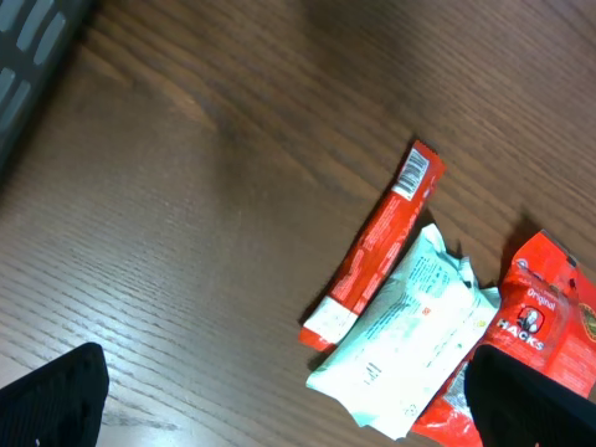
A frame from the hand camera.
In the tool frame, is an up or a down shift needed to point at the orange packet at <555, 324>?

Down.

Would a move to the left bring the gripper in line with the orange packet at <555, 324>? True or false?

False.

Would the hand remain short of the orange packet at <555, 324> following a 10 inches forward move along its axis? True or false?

False.

